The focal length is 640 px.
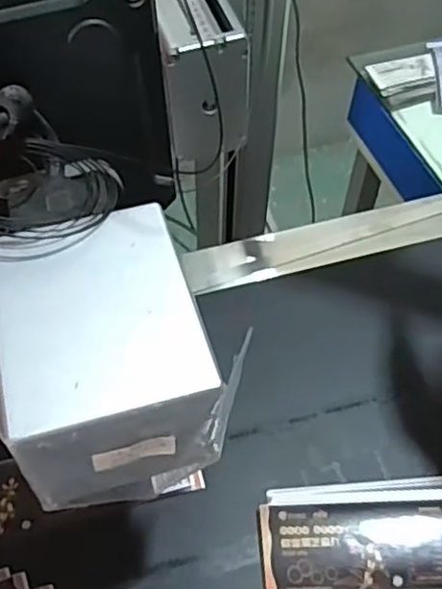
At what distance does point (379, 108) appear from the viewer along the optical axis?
0.897 m

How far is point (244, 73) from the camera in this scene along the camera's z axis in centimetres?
56.1

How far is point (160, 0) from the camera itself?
0.553 metres

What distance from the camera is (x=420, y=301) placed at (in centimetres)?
61.3

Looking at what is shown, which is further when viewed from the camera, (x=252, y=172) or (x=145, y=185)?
(x=252, y=172)

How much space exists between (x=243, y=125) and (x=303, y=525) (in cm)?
36.0

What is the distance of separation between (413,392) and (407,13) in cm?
101.2

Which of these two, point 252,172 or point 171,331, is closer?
point 171,331

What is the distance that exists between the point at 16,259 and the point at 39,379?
67 mm

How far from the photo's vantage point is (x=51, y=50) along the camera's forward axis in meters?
0.332

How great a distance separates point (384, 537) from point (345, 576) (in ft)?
0.134

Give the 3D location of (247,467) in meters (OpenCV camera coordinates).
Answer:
(0.021, 0.141, 0.531)

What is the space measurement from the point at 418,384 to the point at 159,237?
1.065 ft

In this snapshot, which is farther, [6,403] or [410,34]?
[410,34]

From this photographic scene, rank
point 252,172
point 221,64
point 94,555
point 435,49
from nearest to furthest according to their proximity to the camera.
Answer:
1. point 94,555
2. point 221,64
3. point 252,172
4. point 435,49

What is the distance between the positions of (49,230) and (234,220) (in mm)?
559

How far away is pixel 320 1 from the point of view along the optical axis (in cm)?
134.4

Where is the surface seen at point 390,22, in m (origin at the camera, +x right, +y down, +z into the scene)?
(0.345, -0.557, 1.328)

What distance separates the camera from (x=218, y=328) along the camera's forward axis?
0.578 metres

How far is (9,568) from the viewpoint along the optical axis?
47.8 cm

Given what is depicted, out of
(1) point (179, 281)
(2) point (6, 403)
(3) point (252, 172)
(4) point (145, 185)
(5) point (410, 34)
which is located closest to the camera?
(2) point (6, 403)

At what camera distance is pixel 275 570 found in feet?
1.566

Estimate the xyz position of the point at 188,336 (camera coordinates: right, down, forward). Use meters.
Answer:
(-0.015, 0.019, 0.298)
